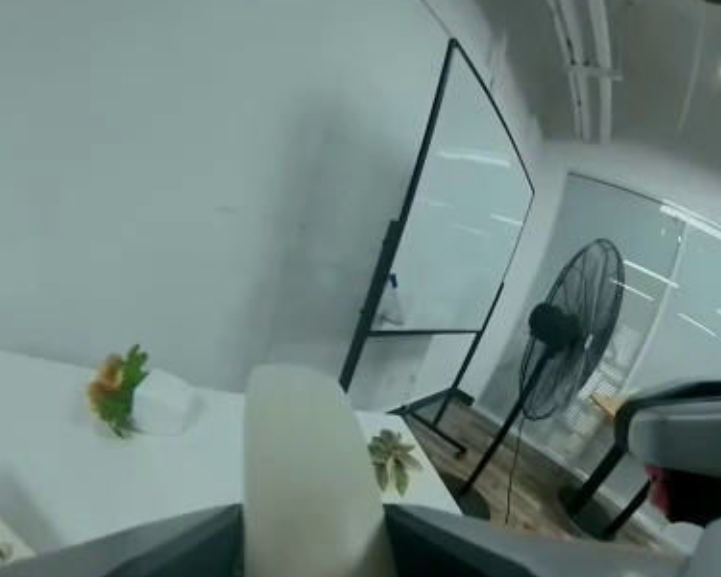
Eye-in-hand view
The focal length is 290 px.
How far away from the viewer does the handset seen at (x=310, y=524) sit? approximately 66 millimeters
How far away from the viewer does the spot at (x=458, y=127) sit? approximately 868 millimeters
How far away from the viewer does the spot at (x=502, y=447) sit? approximately 2053 millimeters
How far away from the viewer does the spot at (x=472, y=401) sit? approximately 2615 millimeters
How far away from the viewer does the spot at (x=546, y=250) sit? approximately 2416 millimeters
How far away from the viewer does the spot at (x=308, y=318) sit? approximately 1060 millimeters
